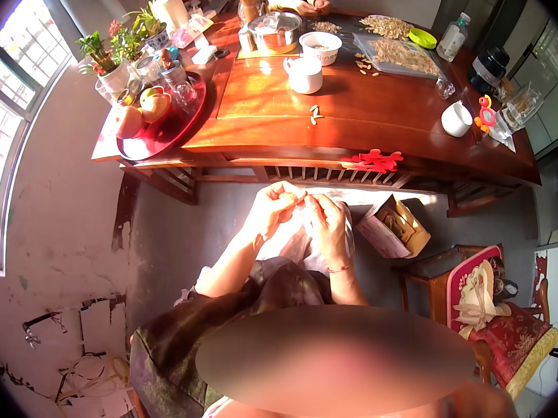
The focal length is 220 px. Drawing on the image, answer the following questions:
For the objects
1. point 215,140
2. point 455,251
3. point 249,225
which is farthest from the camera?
point 455,251

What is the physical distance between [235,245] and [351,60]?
0.598m

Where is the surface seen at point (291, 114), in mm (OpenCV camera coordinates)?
(29, -221, 469)

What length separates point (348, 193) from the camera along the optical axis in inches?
45.32

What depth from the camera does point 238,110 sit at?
49.0 centimetres

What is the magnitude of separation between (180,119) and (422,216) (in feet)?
4.242

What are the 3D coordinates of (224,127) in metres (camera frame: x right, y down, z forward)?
(-0.132, -0.196, 0.480)

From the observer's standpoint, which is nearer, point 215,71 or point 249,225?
point 249,225

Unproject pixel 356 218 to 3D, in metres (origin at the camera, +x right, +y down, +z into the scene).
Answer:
(0.437, 0.057, 1.159)

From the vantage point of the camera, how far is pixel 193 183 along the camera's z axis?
118.9 centimetres

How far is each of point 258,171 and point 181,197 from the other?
1.590 feet

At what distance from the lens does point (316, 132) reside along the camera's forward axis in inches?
17.80

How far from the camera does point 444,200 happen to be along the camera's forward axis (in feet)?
3.403

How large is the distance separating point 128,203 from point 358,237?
55.31 inches

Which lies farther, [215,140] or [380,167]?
[380,167]

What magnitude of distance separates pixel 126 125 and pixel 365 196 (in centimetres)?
113.9

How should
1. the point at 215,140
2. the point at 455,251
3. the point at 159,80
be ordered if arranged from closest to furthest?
the point at 215,140 → the point at 159,80 → the point at 455,251

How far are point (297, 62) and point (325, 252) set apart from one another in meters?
0.432

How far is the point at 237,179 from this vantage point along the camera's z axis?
1.187 metres

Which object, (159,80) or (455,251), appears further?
(455,251)

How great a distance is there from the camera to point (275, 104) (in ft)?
1.581

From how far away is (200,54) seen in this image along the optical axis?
0.538 m

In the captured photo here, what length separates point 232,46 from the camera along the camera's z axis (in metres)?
0.553
